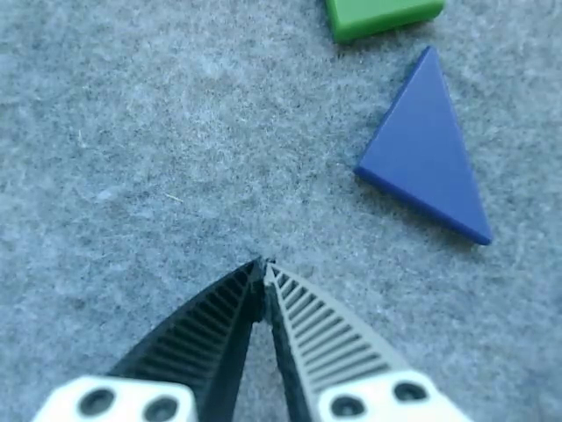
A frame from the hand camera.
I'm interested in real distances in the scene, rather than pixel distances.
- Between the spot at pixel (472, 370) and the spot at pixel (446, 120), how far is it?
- 7.8 cm
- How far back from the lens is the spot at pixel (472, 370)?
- 12.5 cm
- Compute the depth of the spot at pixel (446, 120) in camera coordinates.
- 12.2 cm
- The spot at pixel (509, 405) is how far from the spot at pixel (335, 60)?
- 12.4 cm
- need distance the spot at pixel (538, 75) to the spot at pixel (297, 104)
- 8.0 cm
